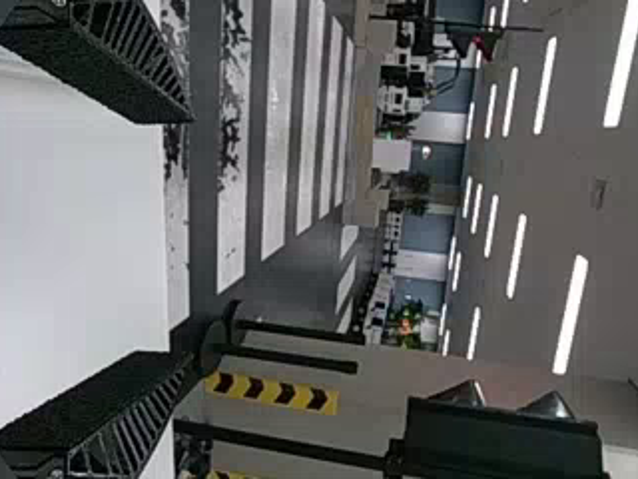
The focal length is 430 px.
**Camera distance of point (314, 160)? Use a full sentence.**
Point (314, 160) lies at roughly 452.6 centimeters from the camera.

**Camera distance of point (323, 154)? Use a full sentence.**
Point (323, 154) lies at roughly 496.8 centimeters from the camera.

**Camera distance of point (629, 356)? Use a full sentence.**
Point (629, 356) lies at roughly 286.1 centimeters from the camera.

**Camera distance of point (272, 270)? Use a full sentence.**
Point (272, 270) lies at roughly 363.7 centimeters from the camera.

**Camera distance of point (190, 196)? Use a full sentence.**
Point (190, 196) lies at roughly 221.4 centimeters from the camera.

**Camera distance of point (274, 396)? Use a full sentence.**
Point (274, 396) lies at roughly 250.6 centimeters from the camera.

